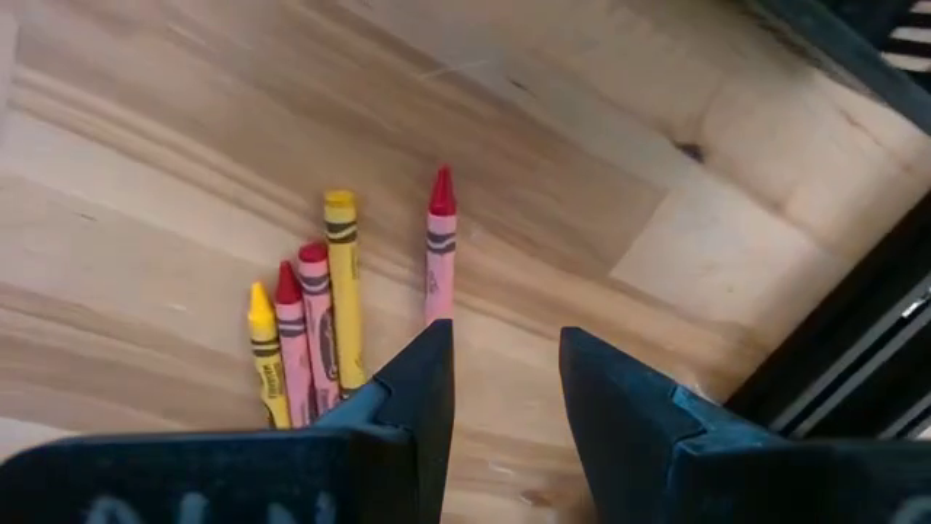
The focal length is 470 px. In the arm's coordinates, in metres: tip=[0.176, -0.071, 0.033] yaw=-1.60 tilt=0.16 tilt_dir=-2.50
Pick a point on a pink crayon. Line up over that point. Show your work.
Pink crayon: at (312, 255)
Spot straight below the gripper: (490, 252)
Gap right in the picture ~ -0.053 m
Gap up in the picture ~ 0.004 m
Picture right, in the arm's axes = (cos(yaw), sin(yaw)) = (cos(-1.60), sin(-1.60)) = (-0.029, -1.000)
Picture up, in the arm's axes = (-sin(yaw), cos(yaw)) = (1.000, -0.029)
Move = gap right * picture right + gap up * picture up = -0.053 * (-0.029, -1.000) + 0.004 * (1.000, -0.029) = (0.006, 0.053) m
New position = tip + move = (0.176, -0.071) + (0.006, 0.053) = (0.182, -0.018) m
Length of the move = sqrt(0.006**2 + 0.053**2) = 0.053 m
Lined up to begin with (within 0.02 m)? 0.053 >= 0.02, so no
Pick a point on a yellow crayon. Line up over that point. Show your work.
Yellow crayon: at (264, 329)
Spot straight below the gripper: (490, 252)
Gap right in the picture ~ -0.071 m
Gap up in the picture ~ -0.018 m
Picture right, in the arm's axes = (cos(yaw), sin(yaw)) = (cos(-1.60), sin(-1.60)) = (-0.029, -1.000)
Picture up, in the arm's axes = (-sin(yaw), cos(yaw)) = (1.000, -0.029)
Move = gap right * picture right + gap up * picture up = -0.071 * (-0.029, -1.000) + (-0.018) * (1.000, -0.029) = (-0.016, 0.072) m
New position = tip + move = (0.176, -0.071) + (-0.016, 0.072) = (0.160, 0.001) m
Length of the move = sqrt((-0.016)**2 + 0.072**2) = 0.074 m
Lined up to begin with (within 0.02 m)? 0.074 >= 0.02, so no
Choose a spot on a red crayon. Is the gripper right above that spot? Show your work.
Red crayon: at (288, 304)
Spot straight below the gripper: (490, 252)
Gap right in the picture ~ -0.062 m
Gap up in the picture ~ -0.010 m
Picture right, in the arm's axes = (cos(yaw), sin(yaw)) = (cos(-1.60), sin(-1.60)) = (-0.029, -1.000)
Picture up, in the arm's axes = (-sin(yaw), cos(yaw)) = (1.000, -0.029)
Move = gap right * picture right + gap up * picture up = -0.062 * (-0.029, -1.000) + (-0.010) * (1.000, -0.029) = (-0.008, 0.062) m
New position = tip + move = (0.176, -0.071) + (-0.008, 0.062) = (0.168, -0.009) m
Length of the move = sqrt((-0.008)**2 + 0.062**2) = 0.063 m
Lined up (within 0.02 m)? 0.063 >= 0.02, so no
